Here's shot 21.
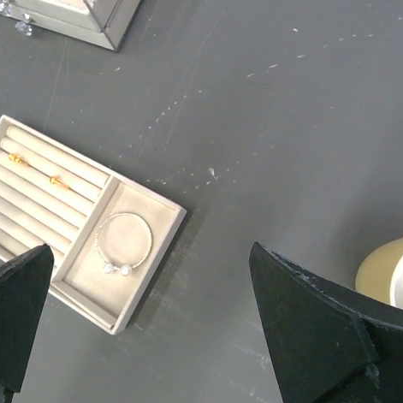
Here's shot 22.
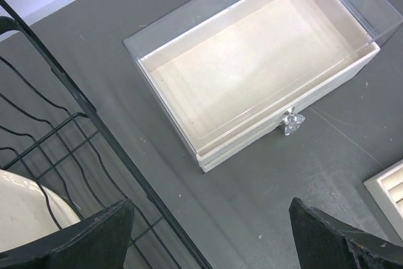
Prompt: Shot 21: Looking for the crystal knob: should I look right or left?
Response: left

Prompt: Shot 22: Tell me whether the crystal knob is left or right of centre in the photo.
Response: right

